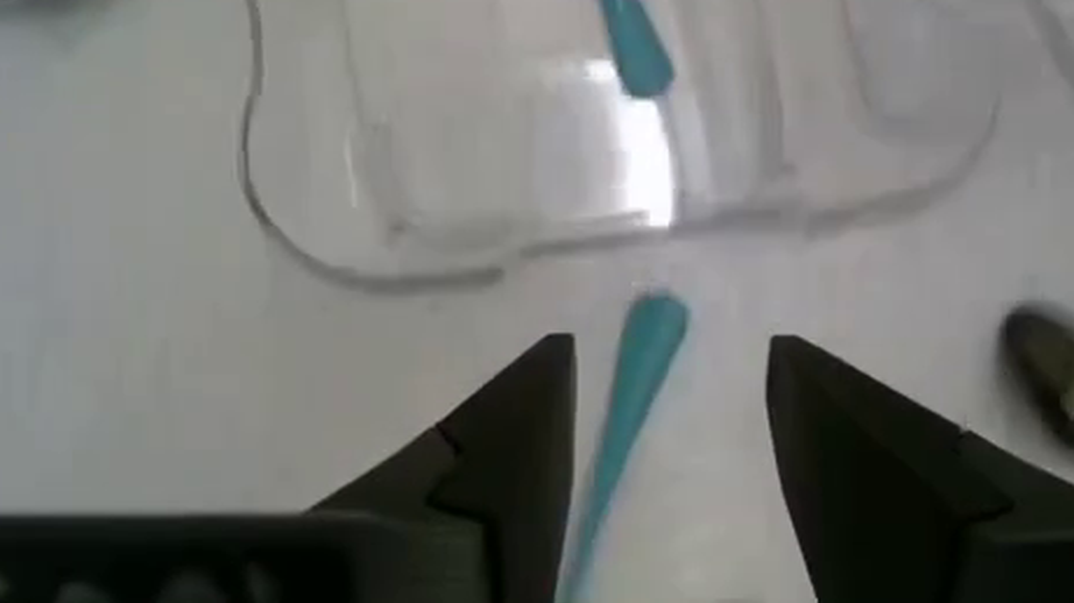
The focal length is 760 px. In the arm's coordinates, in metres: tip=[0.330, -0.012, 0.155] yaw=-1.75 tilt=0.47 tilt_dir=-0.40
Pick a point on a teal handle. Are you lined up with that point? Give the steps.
Teal handle: pixel (630, 376)
Going straight down, the gripper lands at: (580, 336)
Error right in the image ≈ 0.018 m
Error up in the image ≈ -0.014 m
Image right, in the arm's axes = (cos(yaw), sin(yaw)) = (cos(-1.75), sin(-1.75)) = (-0.178, -0.984)
Image up, in the arm's axes = (-sin(yaw), cos(yaw)) = (0.984, -0.178)
Move = error right × image right + error up × image up = 0.018 × (-0.178, -0.984) + (-0.014) × (0.984, -0.178) = (-0.017, -0.015) m
New position = tip + move = (0.330, -0.012) + (-0.017, -0.015) = (0.313, -0.027) m
Length of the move = √((-0.017)² + (-0.015)²) = 0.023 m
Lined up (within 0.02 m)? 0.023 ≥ 0.02, so no
